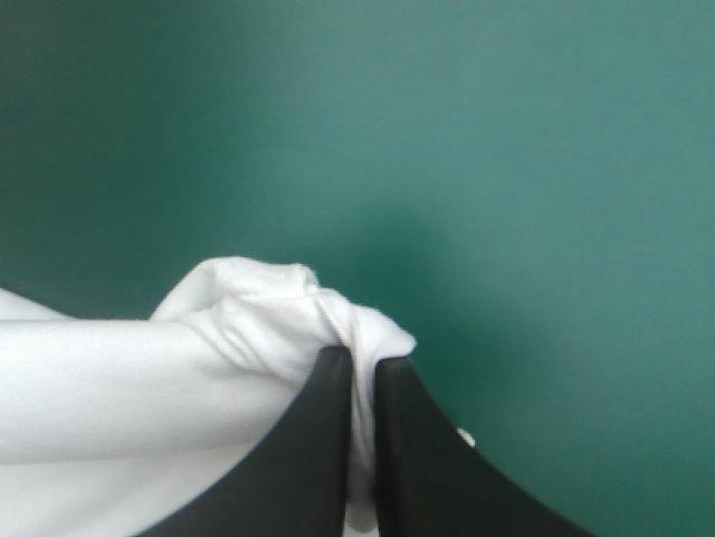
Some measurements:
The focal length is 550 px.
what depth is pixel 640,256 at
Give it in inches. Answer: 6.8
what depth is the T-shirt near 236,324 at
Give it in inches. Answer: 5.3
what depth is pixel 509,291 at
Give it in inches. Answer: 6.9
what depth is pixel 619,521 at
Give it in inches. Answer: 6.8
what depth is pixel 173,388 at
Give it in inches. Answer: 5.5
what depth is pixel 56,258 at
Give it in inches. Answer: 7.4
